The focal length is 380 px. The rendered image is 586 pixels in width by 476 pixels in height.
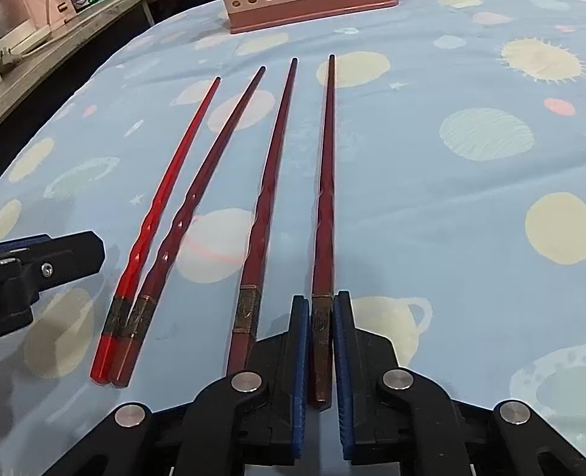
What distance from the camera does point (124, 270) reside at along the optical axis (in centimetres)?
16.9

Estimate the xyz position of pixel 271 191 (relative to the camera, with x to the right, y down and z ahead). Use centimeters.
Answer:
(-1.0, -2.2, 17.7)

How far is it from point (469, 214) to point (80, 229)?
0.211m

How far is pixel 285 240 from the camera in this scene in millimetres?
158

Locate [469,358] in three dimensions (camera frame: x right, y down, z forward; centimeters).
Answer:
(5.5, 3.9, 10.6)

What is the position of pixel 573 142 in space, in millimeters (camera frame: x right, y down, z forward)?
(141, -47, 147)

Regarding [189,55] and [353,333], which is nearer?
[353,333]

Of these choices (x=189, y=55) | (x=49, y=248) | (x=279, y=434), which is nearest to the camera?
(x=279, y=434)

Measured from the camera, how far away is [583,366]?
0.089 m

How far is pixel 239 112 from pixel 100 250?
0.130m

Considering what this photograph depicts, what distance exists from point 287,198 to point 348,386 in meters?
0.108

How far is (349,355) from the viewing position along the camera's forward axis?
0.290ft

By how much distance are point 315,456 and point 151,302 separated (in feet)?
0.303

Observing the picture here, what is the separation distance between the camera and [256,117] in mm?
228

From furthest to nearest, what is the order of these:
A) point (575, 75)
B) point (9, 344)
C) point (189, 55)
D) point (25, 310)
1. point (189, 55)
2. point (575, 75)
3. point (9, 344)
4. point (25, 310)

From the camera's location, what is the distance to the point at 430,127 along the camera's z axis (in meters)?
0.181

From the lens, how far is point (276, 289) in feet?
0.469

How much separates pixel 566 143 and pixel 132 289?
0.727 feet

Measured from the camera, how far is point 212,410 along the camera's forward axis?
6.9cm

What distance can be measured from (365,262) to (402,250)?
1.5 centimetres

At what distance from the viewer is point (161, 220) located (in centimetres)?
18.9

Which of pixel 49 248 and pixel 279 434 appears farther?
pixel 49 248
